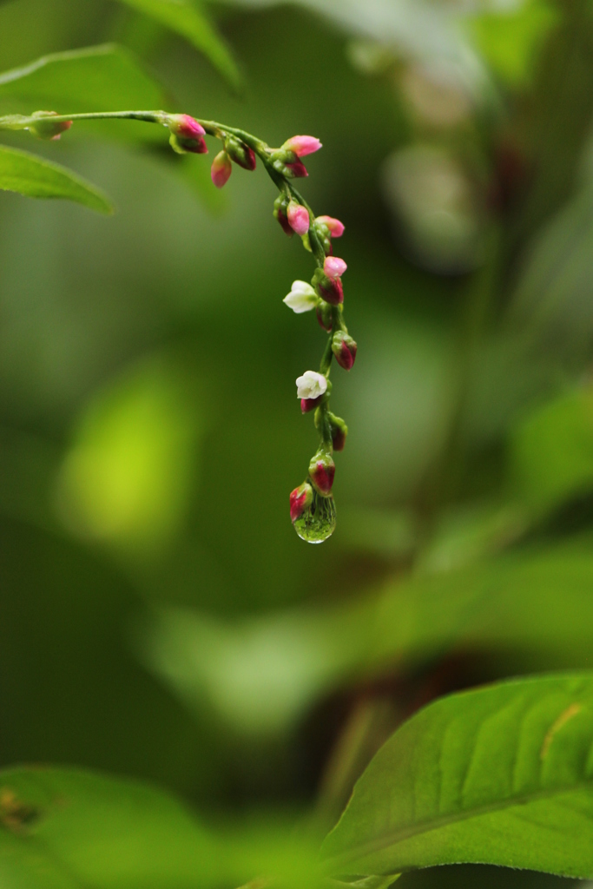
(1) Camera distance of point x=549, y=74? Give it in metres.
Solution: approx. 0.203 metres
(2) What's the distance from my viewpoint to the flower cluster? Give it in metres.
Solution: approx. 0.136 metres
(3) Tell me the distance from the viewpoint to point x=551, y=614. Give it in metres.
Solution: approx. 0.200 metres
